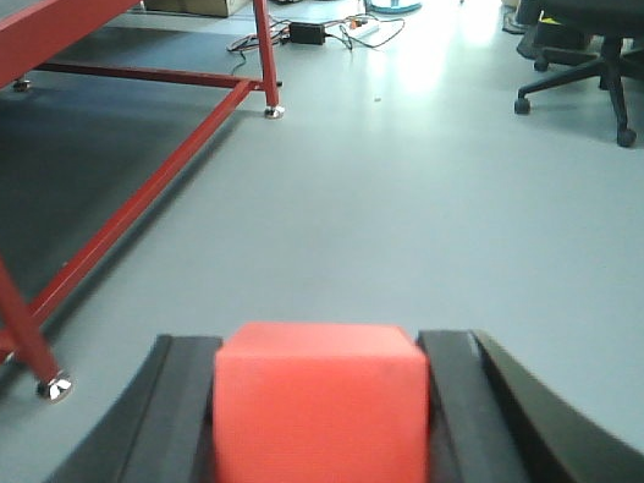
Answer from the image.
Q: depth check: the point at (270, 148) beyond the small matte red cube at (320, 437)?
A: Yes
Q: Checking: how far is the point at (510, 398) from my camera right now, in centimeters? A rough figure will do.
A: About 9cm
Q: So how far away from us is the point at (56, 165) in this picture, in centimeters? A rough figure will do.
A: About 215cm
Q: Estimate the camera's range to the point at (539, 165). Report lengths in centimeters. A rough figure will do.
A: About 192cm
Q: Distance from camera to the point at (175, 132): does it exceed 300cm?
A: No
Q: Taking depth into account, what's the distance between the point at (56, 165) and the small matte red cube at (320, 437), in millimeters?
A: About 2293mm
